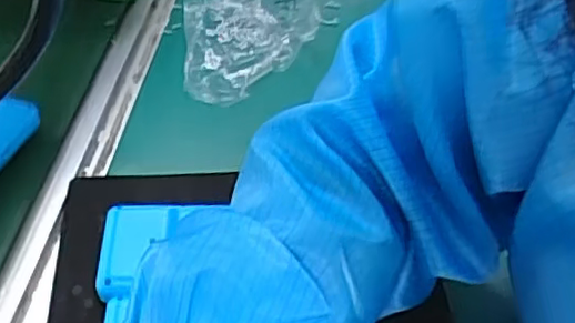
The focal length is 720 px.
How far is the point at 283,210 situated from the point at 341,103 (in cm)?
5.6

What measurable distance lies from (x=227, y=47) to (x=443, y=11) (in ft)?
1.225

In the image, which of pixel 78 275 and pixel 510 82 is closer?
pixel 510 82

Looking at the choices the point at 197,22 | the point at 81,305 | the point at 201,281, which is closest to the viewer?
the point at 201,281

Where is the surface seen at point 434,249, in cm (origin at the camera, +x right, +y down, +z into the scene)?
(6.8, 4.1, 34.5)

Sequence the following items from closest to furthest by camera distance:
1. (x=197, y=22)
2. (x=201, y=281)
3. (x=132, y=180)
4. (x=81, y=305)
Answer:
1. (x=201, y=281)
2. (x=81, y=305)
3. (x=132, y=180)
4. (x=197, y=22)

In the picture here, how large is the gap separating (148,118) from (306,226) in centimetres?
28.7

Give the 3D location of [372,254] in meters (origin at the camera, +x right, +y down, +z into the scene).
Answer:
(0.038, 0.042, 0.336)

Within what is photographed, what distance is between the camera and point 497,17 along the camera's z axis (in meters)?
0.297

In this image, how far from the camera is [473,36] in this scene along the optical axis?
0.980ft

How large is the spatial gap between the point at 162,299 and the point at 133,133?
0.292 meters

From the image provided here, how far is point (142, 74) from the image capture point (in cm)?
62.8

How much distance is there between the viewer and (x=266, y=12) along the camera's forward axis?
2.172 ft

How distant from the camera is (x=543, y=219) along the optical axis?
311mm

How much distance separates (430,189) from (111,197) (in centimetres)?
26.2

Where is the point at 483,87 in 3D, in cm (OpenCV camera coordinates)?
(7.9, -3.1, 30.2)

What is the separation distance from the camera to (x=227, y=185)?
21.04 inches

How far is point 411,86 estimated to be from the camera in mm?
340

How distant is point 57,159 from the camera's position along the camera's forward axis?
559 millimetres

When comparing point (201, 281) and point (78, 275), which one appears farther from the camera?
point (78, 275)

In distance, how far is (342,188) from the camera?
1.115 feet

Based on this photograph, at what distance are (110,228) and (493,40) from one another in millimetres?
281
